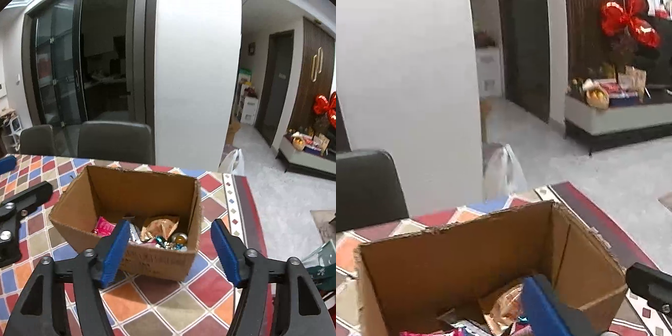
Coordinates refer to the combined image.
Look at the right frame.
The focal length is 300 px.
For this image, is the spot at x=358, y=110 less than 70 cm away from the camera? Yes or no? No
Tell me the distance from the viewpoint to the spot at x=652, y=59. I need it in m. Approx. 2.596 m
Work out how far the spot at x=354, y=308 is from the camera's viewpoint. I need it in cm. Approx. 35.8 cm
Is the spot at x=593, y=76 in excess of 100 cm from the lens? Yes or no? Yes
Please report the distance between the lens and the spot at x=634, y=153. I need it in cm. Approx. 242.9 cm
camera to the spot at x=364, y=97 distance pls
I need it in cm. Approx. 109.8 cm
